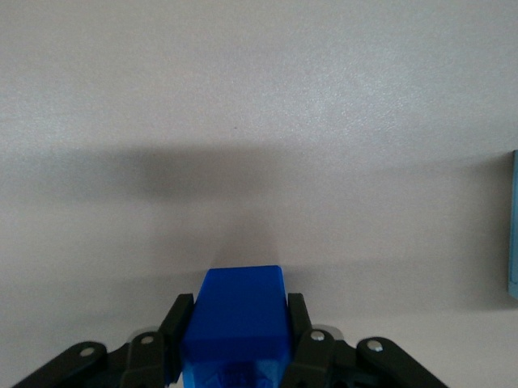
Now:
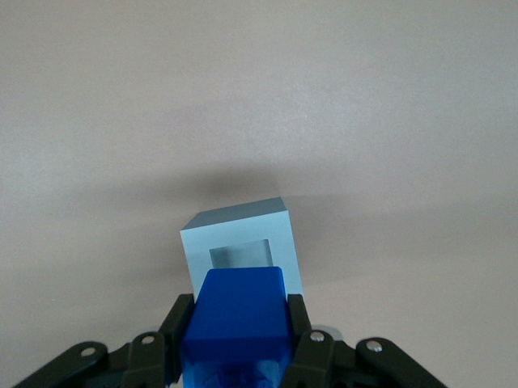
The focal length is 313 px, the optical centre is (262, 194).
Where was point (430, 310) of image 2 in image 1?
out of view
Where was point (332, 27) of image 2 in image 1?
out of view
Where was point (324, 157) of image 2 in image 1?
out of view
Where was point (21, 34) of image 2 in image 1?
out of view
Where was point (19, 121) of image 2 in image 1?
out of view
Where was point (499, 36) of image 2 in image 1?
out of view
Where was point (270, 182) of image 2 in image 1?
out of view
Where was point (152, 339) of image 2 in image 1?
on the gripper
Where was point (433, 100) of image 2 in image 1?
out of view
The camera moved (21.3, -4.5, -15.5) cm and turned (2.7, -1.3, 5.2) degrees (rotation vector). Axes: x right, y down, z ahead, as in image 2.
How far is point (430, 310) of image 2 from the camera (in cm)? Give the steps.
Same point in image 1: out of view, so can't triangulate
Depth ≈ 34.8 cm
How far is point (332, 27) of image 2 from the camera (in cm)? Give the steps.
Same point in image 1: out of view, so can't triangulate
Depth ≈ 30.3 cm
